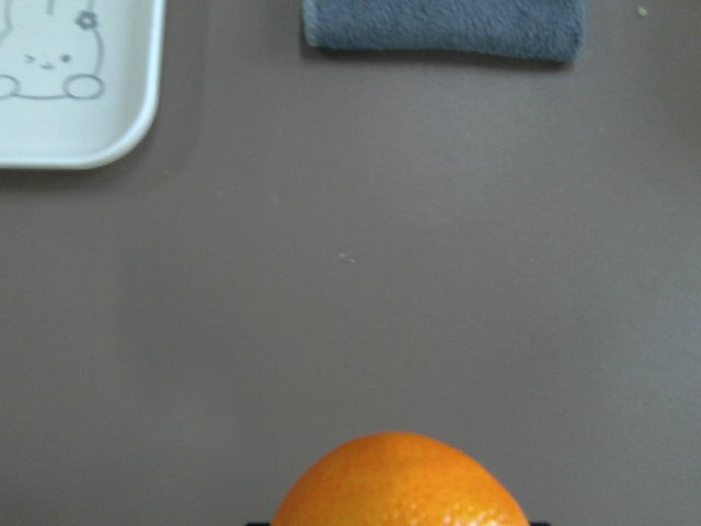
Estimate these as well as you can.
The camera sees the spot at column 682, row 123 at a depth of 22 centimetres.
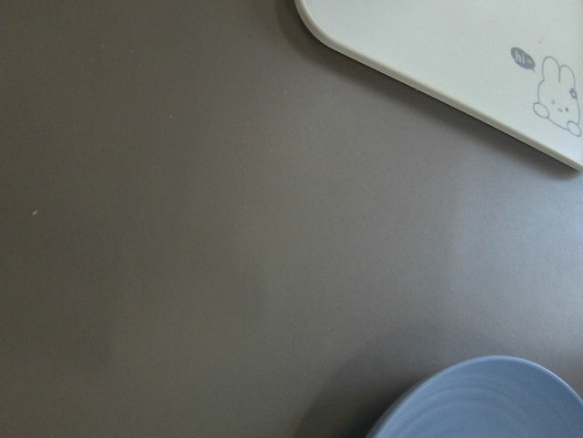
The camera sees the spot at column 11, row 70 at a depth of 19 centimetres.
